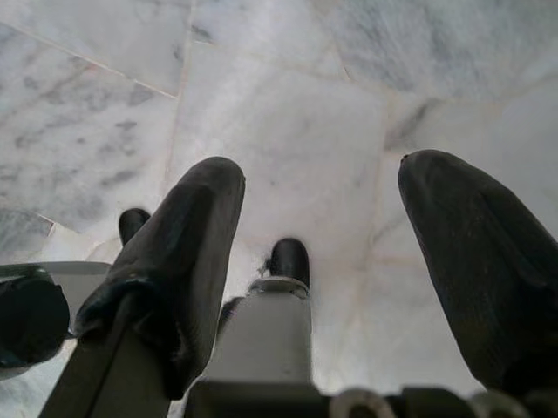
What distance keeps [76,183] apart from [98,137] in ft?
0.333

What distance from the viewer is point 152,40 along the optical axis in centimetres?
63.5

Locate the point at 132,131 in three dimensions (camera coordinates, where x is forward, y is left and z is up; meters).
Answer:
(0.667, 0.279, 0.140)

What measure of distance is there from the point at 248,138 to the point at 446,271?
0.599m

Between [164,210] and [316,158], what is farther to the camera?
[316,158]

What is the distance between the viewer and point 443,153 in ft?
0.307

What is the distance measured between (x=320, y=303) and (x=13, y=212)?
64.0 cm

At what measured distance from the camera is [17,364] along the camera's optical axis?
1.033 ft

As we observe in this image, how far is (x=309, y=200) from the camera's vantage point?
0.649 m

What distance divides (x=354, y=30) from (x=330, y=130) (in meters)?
0.172

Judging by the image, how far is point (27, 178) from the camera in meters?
0.697

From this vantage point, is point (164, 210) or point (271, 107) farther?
point (271, 107)

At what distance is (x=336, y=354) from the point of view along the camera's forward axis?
0.673 meters

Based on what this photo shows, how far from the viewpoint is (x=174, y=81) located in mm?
651

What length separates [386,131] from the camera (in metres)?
0.629

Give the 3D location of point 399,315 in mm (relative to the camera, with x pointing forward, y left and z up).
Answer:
(650, -224, -206)

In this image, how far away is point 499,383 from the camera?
0.065 meters

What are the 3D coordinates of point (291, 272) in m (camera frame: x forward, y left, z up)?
(0.610, -0.022, -0.117)

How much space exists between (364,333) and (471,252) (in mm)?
651

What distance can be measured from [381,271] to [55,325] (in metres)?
0.507
